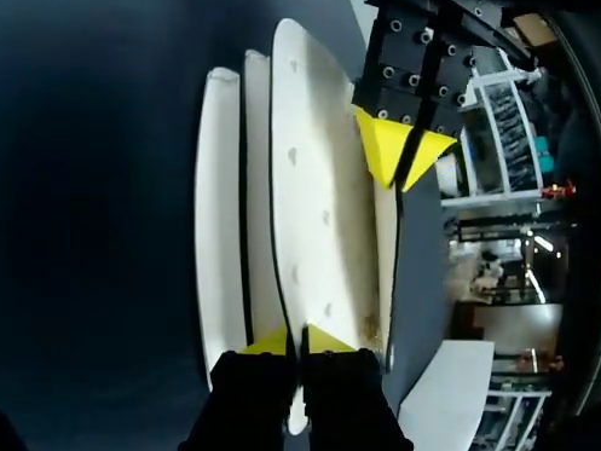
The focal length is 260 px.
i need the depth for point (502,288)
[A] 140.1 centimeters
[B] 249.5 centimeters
B
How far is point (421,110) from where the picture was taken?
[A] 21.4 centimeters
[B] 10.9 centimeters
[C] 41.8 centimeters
B
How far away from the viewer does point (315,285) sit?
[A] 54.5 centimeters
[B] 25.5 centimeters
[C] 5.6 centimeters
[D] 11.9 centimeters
D
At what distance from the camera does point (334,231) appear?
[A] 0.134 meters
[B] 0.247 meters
A
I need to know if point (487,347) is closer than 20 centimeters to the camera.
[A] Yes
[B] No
B
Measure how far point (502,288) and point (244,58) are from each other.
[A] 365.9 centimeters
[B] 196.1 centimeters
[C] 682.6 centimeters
A
